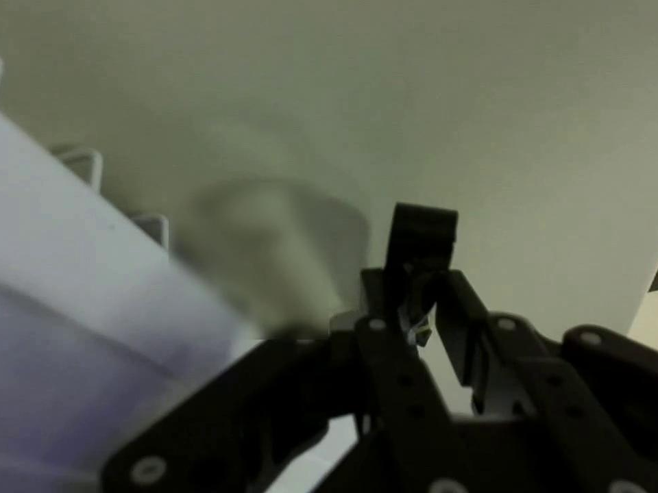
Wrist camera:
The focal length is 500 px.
Camera-wise, the point at (271, 454) or the point at (286, 59), which is closer?
Should be the point at (271, 454).
How far back from the lens is the point at (380, 318)?
I'd say 13.1 centimeters.
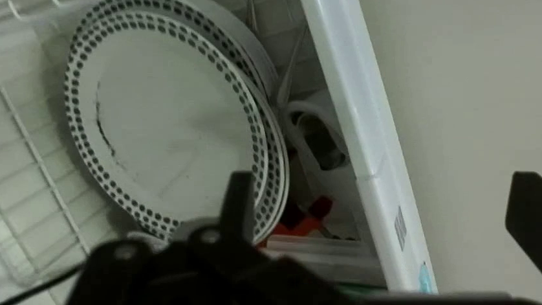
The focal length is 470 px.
Camera-wise, the point at (103, 254) or the point at (431, 192), which is closer?
Should be the point at (103, 254).
How far back from the lens is the point at (96, 277)?
I'd say 10.0 centimeters.
